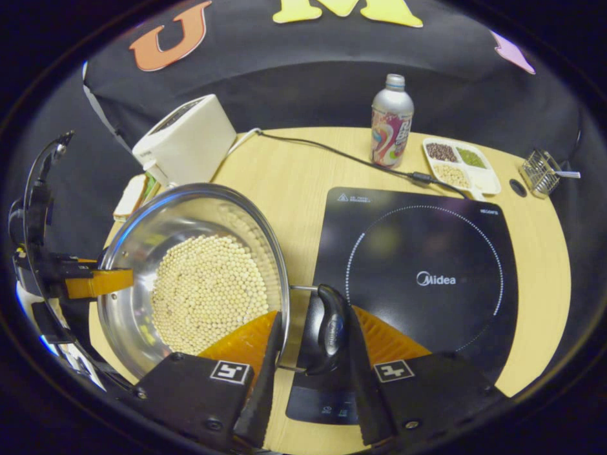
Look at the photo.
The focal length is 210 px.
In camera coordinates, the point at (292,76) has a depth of 379 millimetres.
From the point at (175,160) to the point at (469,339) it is 530 millimetres.
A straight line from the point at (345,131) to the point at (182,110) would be 398 millimetres long.
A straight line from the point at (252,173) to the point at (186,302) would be 307 millimetres long.
